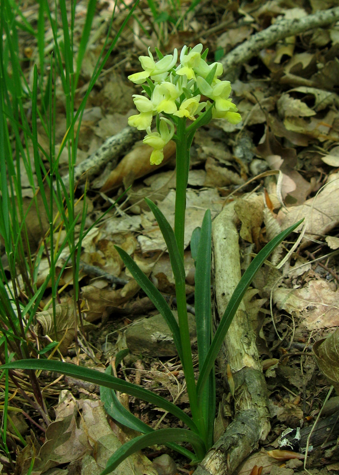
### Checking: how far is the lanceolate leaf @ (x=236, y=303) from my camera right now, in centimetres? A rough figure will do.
32 cm

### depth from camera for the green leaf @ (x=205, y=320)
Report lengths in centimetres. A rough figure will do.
36 cm

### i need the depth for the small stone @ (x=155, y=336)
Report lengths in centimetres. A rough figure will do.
41 cm

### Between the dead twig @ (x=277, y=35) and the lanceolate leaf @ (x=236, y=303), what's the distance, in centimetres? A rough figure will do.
36 cm

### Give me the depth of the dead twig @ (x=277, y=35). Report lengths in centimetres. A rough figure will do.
58 cm

